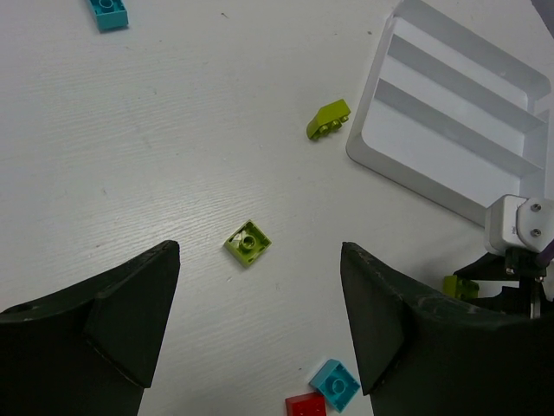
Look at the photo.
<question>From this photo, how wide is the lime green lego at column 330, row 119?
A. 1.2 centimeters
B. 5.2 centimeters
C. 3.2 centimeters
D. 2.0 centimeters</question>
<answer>C</answer>
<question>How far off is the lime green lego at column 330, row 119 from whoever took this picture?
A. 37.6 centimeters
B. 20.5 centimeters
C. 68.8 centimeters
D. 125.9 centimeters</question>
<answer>A</answer>
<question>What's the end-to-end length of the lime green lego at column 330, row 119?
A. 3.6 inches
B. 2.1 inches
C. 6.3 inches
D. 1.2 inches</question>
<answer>B</answer>
